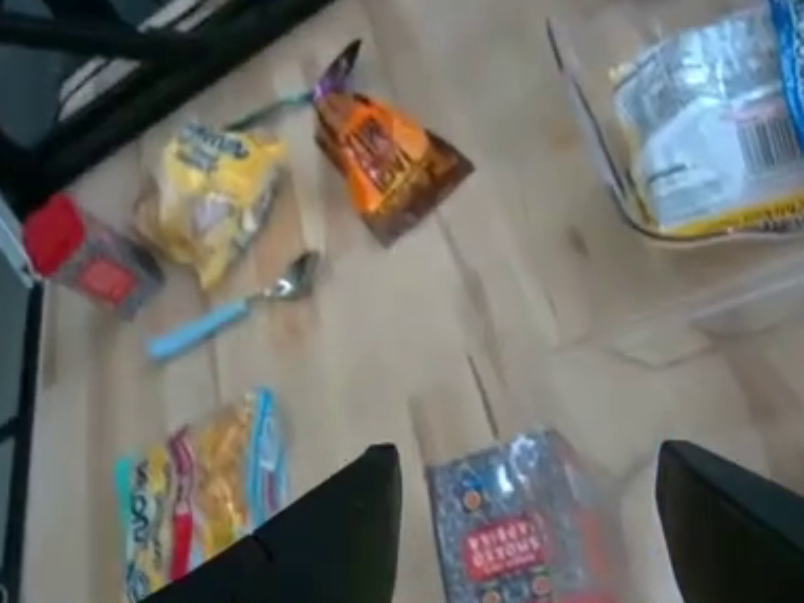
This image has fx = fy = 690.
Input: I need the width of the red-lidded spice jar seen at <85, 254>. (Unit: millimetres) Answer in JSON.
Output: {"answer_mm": 53}
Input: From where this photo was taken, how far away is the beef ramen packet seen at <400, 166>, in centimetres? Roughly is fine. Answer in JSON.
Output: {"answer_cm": 46}
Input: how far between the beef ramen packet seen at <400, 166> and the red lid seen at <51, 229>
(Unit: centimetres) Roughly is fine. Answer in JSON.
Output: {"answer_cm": 26}
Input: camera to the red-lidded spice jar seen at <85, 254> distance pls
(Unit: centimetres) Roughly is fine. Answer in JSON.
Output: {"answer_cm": 49}
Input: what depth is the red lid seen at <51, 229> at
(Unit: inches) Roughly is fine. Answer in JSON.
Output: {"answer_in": 19}
